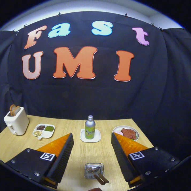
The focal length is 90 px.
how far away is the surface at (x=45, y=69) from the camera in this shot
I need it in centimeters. The surface at (x=45, y=69) appears at a camera distance of 65.7 centimeters.
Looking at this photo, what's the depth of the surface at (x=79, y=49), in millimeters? The surface at (x=79, y=49) has a depth from the camera of 596 millimeters.
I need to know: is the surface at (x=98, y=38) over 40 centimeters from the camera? yes
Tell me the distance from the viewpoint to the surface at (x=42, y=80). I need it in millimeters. The camera is separated from the surface at (x=42, y=80) by 702 millimeters.
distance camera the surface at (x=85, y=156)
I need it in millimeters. In this image, the depth of the surface at (x=85, y=156) is roughly 360 millimeters.
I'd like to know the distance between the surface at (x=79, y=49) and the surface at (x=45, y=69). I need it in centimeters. distance from the surface at (x=79, y=49) to the surface at (x=45, y=69) is roughly 36.5 centimeters
